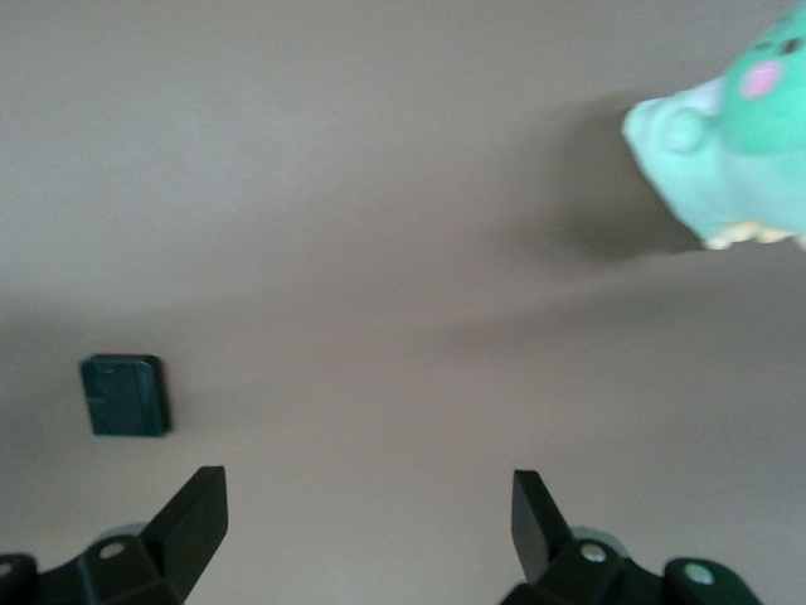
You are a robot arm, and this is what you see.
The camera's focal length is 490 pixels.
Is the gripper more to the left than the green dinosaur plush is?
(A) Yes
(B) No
(A) Yes
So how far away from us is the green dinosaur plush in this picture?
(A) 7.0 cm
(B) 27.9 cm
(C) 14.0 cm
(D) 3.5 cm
(B) 27.9 cm
